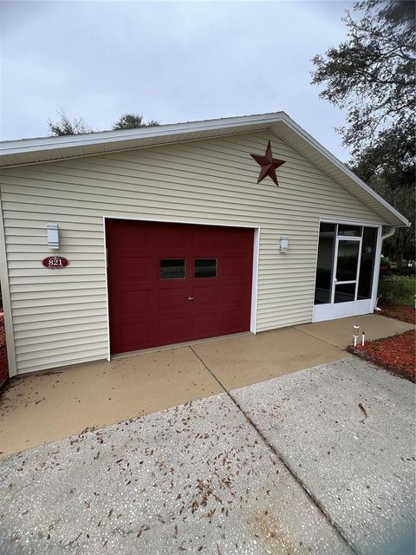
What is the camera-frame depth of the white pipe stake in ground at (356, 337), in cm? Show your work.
Edge pixels: (356, 325), (355, 347)
Real span across the line of sight ~ 40.3 cm
Span in pixels = sqrt((356 - 355)**2 + (347 - 325)**2) = 22 px
Focal length ~ 250 px
Distance from the camera = focal length * real span / span in pixels = 250 * 40.3 / 22 = 458.0 cm
